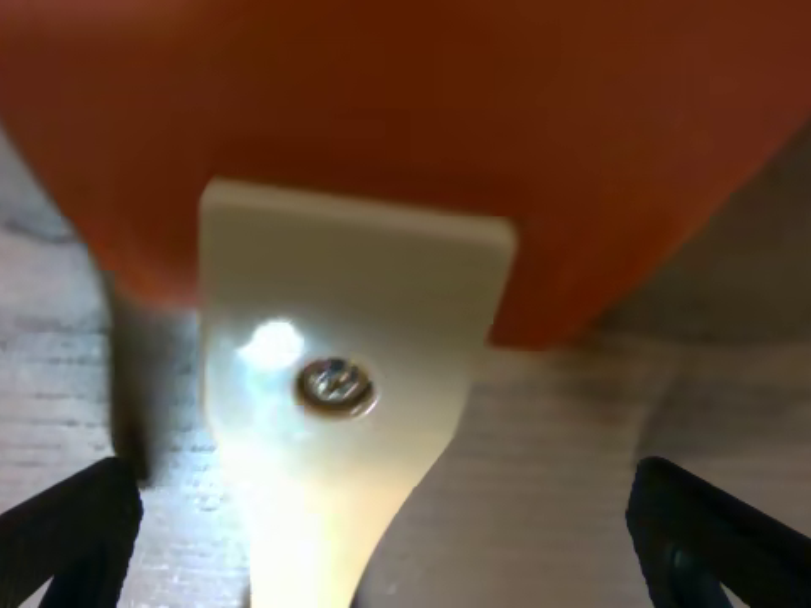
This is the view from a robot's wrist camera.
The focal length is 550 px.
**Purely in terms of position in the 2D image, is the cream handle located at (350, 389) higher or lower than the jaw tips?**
Higher

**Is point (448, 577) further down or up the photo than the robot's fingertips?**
Down

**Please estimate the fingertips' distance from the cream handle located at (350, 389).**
Approx. 3.4 cm

